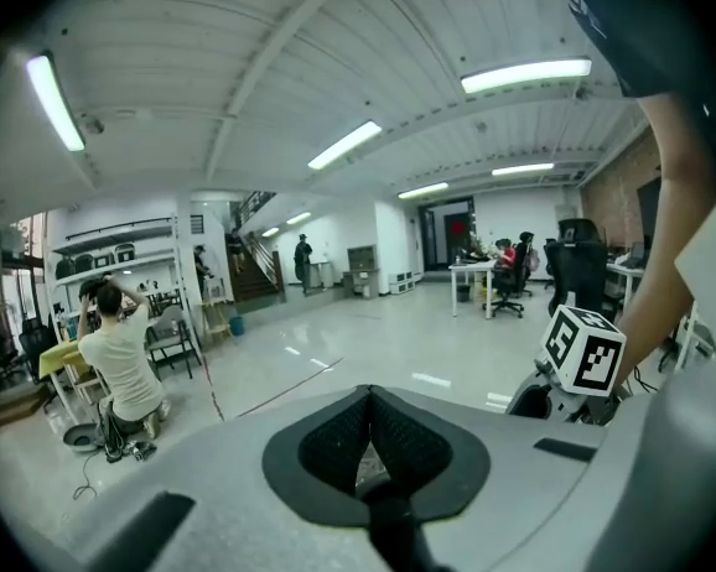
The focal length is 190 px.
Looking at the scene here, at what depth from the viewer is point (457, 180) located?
398.8 cm

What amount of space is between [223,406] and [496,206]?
679.8 cm

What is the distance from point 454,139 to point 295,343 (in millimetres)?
4023

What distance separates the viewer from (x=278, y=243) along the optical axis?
6366 millimetres

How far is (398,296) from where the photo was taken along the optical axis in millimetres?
4406

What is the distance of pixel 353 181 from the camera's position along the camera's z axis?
4.022m

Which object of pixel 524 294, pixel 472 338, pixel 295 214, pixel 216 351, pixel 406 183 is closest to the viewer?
pixel 472 338

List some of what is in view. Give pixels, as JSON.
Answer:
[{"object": "person crouching", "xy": [118, 362]}]

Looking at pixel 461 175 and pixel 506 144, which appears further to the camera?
pixel 461 175

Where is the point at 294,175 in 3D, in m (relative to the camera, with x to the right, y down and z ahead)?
(-1.283, -2.234, 3.404)

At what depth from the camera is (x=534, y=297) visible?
2875mm

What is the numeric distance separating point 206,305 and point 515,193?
7298 millimetres

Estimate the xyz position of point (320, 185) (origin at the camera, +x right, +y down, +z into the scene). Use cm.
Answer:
(-84.4, -224.8, 388.9)

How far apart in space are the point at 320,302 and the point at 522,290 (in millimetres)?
3901

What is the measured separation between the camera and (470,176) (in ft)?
12.484

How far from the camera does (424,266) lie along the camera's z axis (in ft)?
20.098

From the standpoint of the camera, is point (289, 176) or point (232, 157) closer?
point (232, 157)

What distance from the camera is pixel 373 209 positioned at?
13.969 ft
